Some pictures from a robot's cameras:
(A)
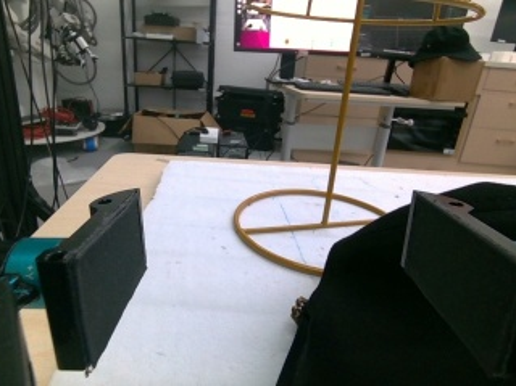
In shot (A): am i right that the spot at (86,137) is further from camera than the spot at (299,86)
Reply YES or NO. YES
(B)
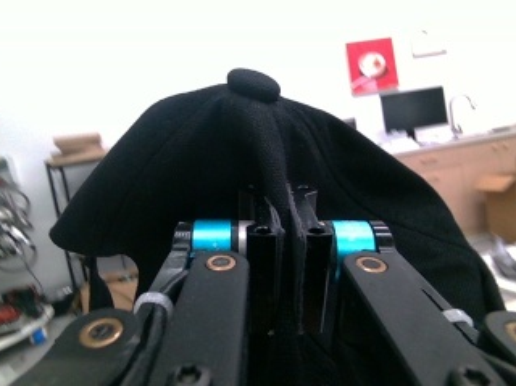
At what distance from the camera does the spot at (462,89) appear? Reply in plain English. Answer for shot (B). Close to 3.48 metres.
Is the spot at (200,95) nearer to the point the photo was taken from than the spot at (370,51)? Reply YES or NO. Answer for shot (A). NO
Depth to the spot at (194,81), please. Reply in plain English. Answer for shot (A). It's about 2.89 metres away.
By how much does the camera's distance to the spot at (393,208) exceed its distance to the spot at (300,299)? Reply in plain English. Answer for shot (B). Something like 0.05 metres.
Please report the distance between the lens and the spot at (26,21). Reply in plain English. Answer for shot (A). Roughly 2.13 metres from the viewpoint.
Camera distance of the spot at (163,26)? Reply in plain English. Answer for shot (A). 2.84 metres, roughly.
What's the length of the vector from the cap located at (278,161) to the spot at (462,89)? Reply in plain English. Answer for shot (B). It comes to 4.03 metres.
